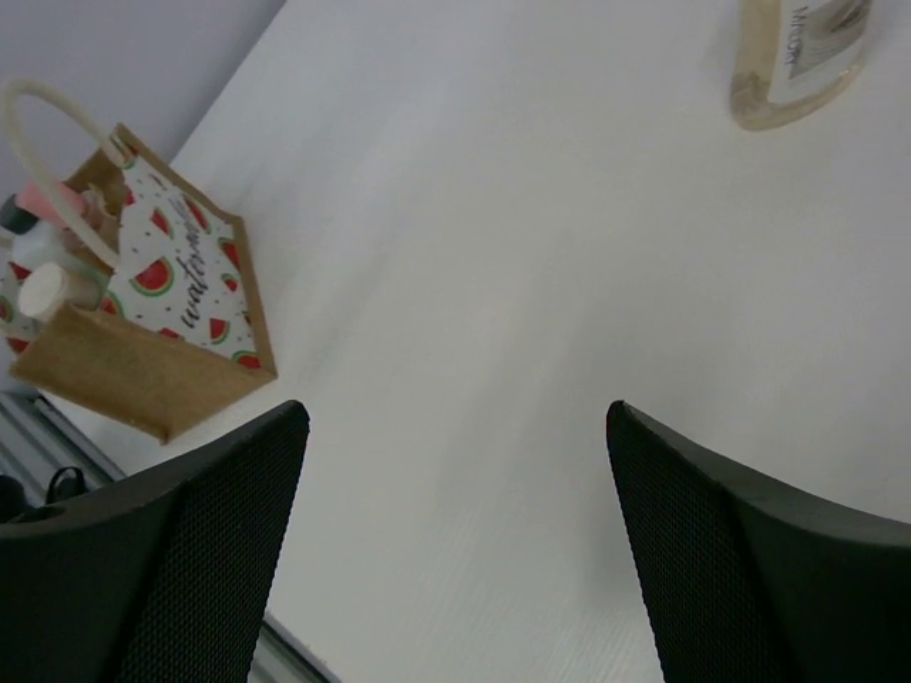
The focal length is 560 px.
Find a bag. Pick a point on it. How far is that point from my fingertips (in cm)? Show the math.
Where the fingertips would meet: at (457, 408), depth: about 14.9 cm
Bag: at (172, 347), depth: about 43.3 cm
Ahead = object depth - fingertip depth = 43.3 - 14.9 = 28.4 cm
Right of the fingertips: about -22.5 cm
Down from the fingertips: about -1.5 cm
Total distance = sqrt(ahead^2 + right^2 + down^2) = sqrt(28.4^2 + (-22.5)^2 + (-1.5)^2) = 36.3 cm
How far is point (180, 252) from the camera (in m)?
0.475
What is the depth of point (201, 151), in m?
0.709
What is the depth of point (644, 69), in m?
0.484
